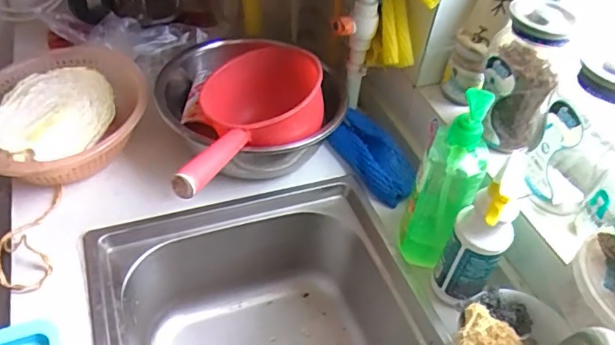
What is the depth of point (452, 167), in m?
0.61
